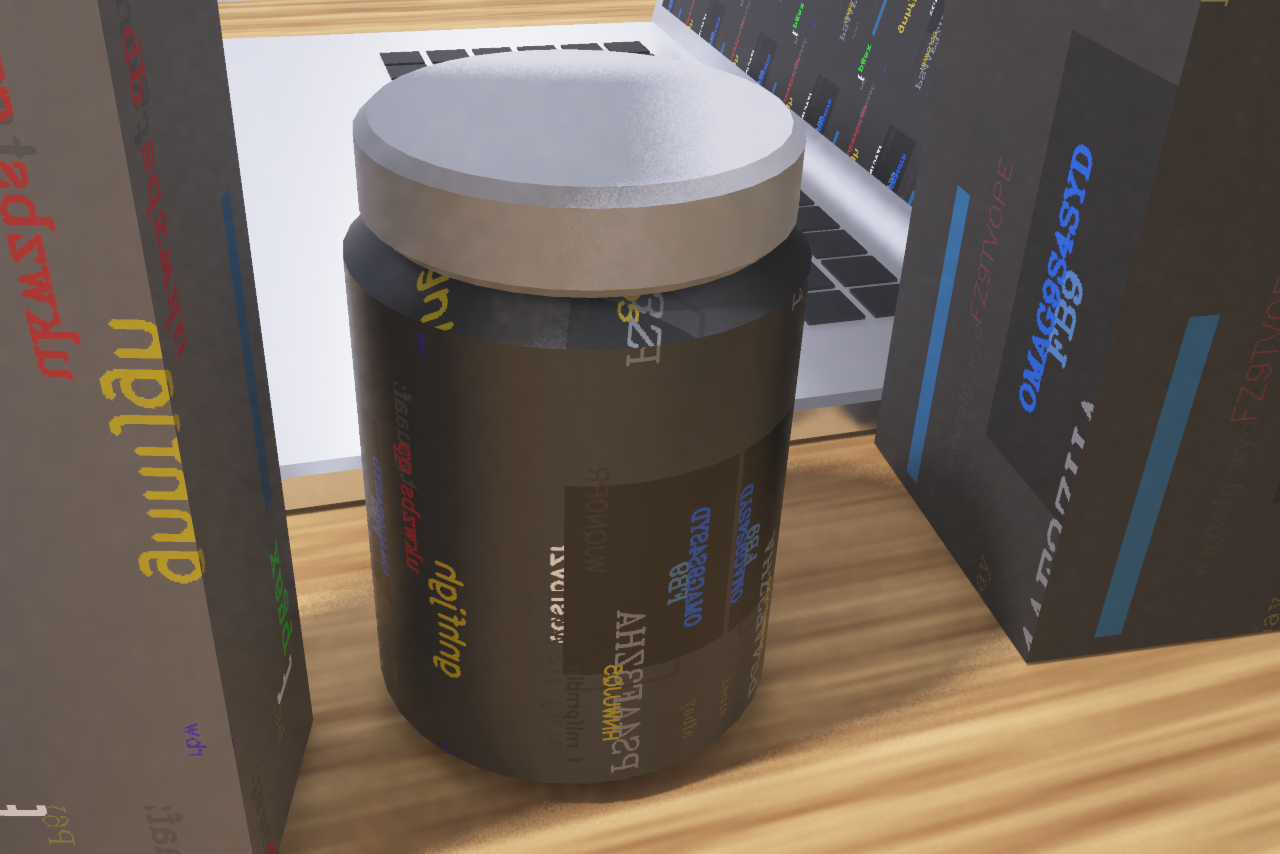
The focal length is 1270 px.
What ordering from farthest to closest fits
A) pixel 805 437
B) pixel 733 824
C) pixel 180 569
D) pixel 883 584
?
pixel 805 437 > pixel 883 584 > pixel 733 824 > pixel 180 569

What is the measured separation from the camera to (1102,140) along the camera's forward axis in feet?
0.66

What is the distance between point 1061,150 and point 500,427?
0.359ft

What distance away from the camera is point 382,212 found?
168 millimetres

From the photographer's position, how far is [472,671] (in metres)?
0.20

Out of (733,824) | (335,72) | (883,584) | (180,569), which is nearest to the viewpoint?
(180,569)

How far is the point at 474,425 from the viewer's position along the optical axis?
0.17 meters

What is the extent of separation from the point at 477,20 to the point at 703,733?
1.597ft

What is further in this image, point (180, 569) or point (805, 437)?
point (805, 437)

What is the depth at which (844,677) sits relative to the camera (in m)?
0.24

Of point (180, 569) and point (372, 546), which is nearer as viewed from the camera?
point (180, 569)

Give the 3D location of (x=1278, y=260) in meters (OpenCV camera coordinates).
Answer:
(0.101, -0.026, 0.202)

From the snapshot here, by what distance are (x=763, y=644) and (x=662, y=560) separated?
45 millimetres

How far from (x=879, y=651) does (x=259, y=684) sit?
0.12 meters

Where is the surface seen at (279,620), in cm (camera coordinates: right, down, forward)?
(-5.5, 3.0, 19.4)

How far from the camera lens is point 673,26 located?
56.0 cm

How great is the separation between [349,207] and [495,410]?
23.6 cm

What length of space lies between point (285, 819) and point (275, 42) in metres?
0.41

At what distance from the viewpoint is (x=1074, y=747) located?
0.22 metres

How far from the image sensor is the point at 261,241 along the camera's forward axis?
0.36 m

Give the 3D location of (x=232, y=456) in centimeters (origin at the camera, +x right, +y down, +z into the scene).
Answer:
(-5.3, 0.4, 16.7)

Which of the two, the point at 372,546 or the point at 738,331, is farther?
the point at 372,546

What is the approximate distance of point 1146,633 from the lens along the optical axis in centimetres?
24.3
